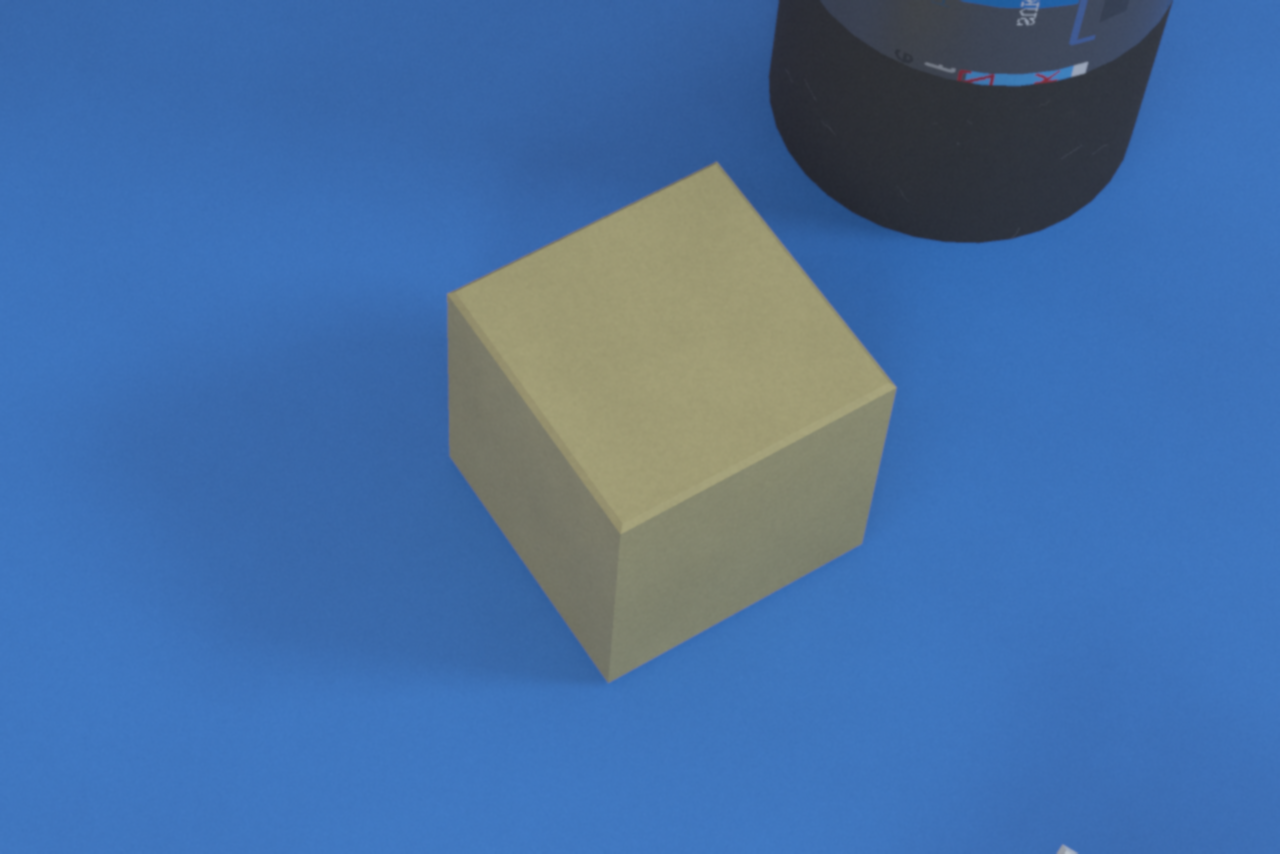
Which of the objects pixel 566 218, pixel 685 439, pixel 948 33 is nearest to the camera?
pixel 685 439

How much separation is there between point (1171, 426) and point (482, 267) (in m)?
0.109

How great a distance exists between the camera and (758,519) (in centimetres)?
41.2

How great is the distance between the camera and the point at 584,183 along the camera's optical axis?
475 millimetres

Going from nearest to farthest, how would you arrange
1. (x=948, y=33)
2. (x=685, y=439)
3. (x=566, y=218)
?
(x=685, y=439) → (x=948, y=33) → (x=566, y=218)

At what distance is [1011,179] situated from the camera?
459 mm

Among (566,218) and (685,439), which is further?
(566,218)

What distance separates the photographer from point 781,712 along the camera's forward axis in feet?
1.400

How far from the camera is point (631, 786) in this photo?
0.419 metres

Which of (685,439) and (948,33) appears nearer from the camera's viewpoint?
(685,439)

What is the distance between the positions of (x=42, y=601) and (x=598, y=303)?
0.093 metres

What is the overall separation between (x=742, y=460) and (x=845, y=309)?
74mm

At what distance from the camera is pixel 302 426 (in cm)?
44.8

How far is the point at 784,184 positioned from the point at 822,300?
6.9cm

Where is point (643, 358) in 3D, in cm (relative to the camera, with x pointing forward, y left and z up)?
(40.4, 0.0, 0.9)

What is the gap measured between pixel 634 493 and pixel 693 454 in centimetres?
1.0

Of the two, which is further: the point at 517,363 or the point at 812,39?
the point at 812,39

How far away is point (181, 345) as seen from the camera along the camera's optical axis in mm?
455

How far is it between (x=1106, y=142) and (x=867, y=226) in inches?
1.56

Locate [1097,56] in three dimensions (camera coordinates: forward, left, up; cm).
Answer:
(43.8, -6.7, 5.4)

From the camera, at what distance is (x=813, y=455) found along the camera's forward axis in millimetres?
406

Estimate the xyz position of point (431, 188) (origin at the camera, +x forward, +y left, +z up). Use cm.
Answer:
(47.3, 3.3, 3.8)

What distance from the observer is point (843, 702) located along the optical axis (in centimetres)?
42.8
